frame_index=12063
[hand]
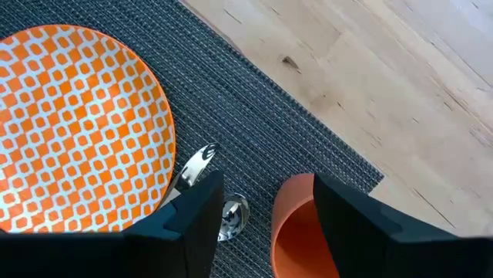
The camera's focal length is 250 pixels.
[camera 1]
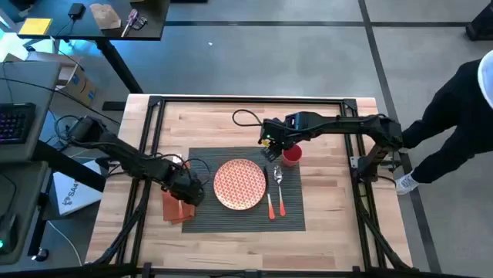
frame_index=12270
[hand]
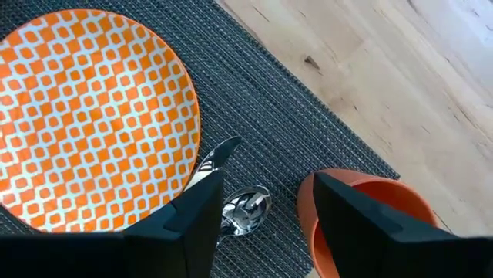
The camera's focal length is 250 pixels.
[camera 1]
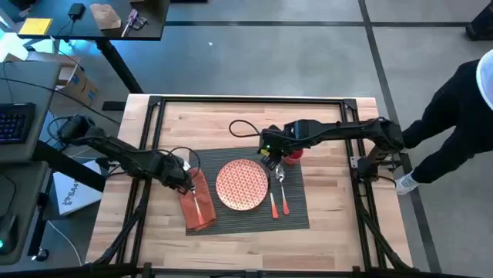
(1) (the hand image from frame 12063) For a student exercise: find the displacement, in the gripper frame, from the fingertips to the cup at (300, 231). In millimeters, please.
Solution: 40 mm right, 107 mm down and 94 mm forward
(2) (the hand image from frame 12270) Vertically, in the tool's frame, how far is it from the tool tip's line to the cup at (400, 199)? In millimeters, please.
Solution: 39 mm down
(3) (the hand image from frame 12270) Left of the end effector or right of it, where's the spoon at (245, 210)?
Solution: left
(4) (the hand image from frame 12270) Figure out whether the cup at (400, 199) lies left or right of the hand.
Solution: right
